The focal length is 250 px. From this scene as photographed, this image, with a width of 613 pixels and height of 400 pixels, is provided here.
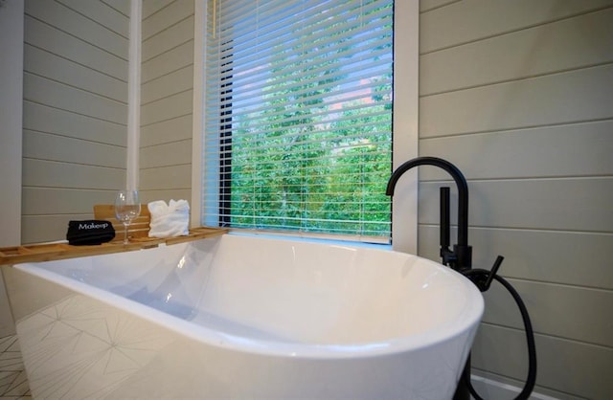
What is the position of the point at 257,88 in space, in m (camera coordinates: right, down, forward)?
(-0.32, -0.72, 1.63)

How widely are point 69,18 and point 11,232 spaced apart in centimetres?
151

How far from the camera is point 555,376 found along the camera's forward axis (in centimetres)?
90

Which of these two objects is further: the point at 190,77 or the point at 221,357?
the point at 190,77

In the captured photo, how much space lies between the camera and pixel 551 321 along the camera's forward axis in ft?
2.97

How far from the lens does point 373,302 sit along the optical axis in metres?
1.03

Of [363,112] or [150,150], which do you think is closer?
[363,112]

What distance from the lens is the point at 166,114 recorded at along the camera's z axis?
1993mm

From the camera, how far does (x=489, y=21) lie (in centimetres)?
100

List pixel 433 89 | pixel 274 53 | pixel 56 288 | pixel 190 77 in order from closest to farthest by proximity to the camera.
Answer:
1. pixel 56 288
2. pixel 433 89
3. pixel 274 53
4. pixel 190 77

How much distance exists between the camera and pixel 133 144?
2160mm

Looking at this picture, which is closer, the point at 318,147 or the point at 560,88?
the point at 560,88

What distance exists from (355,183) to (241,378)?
1.08 m

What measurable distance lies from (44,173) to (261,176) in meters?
1.47

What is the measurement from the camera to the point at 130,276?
1.38m

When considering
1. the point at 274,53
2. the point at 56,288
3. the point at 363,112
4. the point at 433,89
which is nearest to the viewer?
the point at 56,288

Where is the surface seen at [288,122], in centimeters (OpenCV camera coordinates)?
(-11, -47, 155)

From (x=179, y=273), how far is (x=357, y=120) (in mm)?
1364

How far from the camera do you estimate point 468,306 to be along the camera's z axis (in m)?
0.53

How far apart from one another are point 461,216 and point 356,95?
2.63 feet

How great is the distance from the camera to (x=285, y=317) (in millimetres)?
1256

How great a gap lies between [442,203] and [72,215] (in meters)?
2.39

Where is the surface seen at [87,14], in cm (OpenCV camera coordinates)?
(-164, -139, 191)
